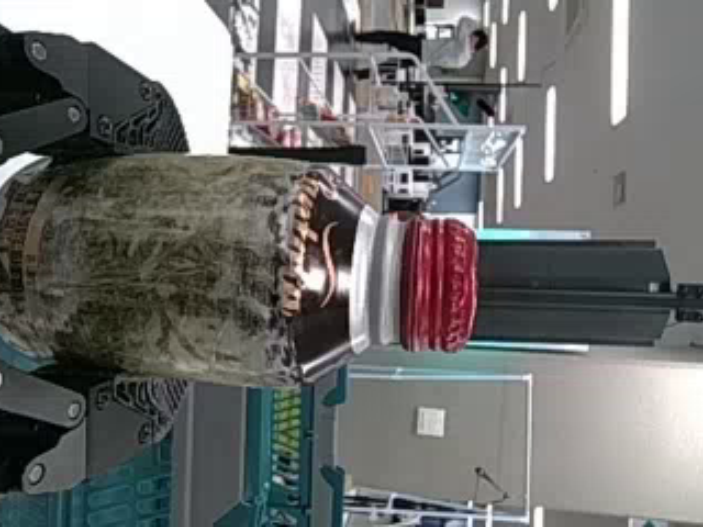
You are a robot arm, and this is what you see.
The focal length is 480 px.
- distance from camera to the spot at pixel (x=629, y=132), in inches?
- 149.9in.
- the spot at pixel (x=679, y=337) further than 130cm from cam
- Yes.
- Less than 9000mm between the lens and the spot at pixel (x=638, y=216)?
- Yes.
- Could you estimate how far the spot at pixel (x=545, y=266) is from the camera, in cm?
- 151.4cm.
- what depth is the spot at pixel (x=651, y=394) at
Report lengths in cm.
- 207.6cm.
